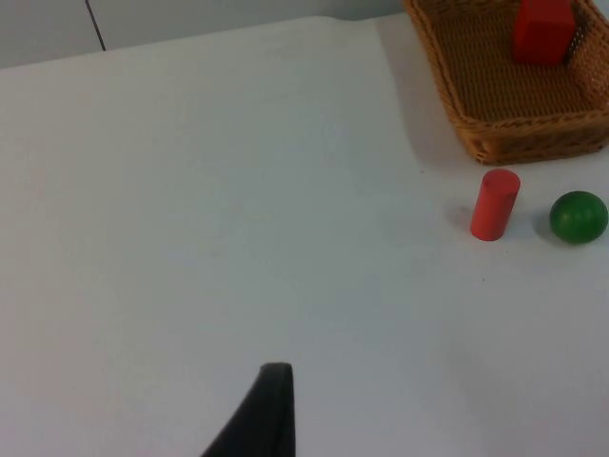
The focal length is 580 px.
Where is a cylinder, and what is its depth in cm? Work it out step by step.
Pixel: (494, 204)
Endpoints: (482, 240), (505, 170)
Apparent span = sqrt((505 - 482)^2 + (240 - 170)^2) = 74 px
Actual span ≈ 6.5 cm
Depth = focal length * actual span / apparent span = 580 * 6.5 / 74 = 50.9 cm
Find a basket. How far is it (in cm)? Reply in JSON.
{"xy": [533, 133], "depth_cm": 53.4}
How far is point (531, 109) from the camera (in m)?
0.608
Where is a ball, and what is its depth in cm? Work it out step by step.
Pixel: (578, 215)
Endpoints: (579, 190), (579, 244)
Apparent span = 244 - 190 = 54 px
Actual span ≈ 4.4 cm
Depth = focal length * actual span / apparent span = 580 * 4.4 / 54 = 47.3 cm
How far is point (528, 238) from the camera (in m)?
0.508
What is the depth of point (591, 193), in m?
0.495
